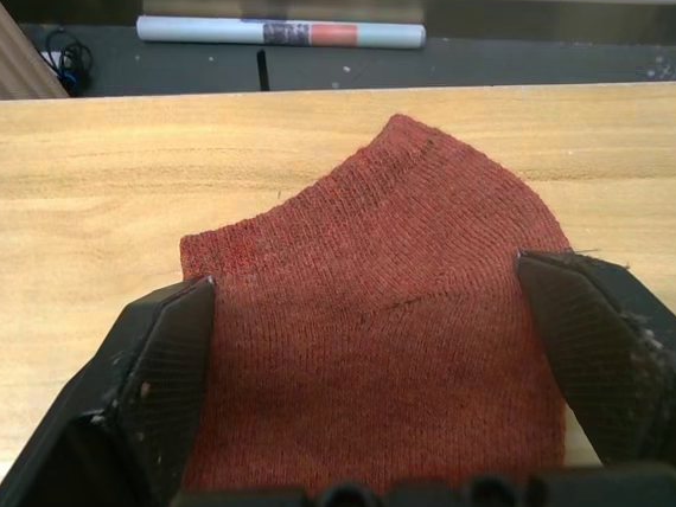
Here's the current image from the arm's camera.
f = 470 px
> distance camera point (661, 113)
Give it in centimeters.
14.2 centimeters or so.
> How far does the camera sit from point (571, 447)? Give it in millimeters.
The depth is 92 millimeters.
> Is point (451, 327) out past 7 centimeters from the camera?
Yep
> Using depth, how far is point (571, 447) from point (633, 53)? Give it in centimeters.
Looks like 116.3 centimeters.
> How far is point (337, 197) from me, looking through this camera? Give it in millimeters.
116 millimeters, roughly.
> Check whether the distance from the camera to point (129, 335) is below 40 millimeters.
Nope
